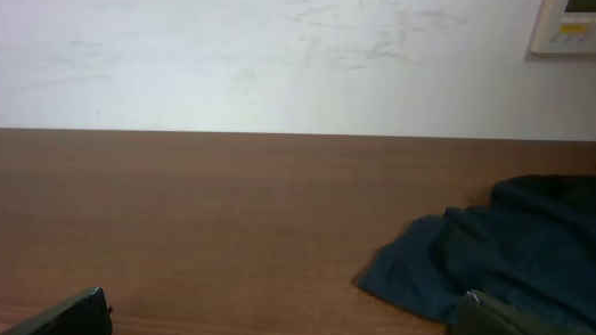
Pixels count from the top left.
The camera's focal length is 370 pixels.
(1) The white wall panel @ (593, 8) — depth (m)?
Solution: Approx. 0.517 metres
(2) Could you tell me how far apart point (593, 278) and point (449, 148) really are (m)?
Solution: Approx. 0.286 metres
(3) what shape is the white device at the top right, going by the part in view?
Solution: Boxy, with straight edges
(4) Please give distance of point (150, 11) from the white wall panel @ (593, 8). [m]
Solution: Approx. 0.622 metres
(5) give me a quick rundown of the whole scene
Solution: A brown wooden surface fills most of the view, with a crumpled dark blue-green cloth on its right side. Behind it is a pale wall with faint marks, and part of a white device shows at the top right. Dark gripper tips poke in at the bottom corners.
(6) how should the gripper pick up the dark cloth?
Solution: Pinch a raised fold of the fabric between the jaws and lift slowly so it doesn't slip out.
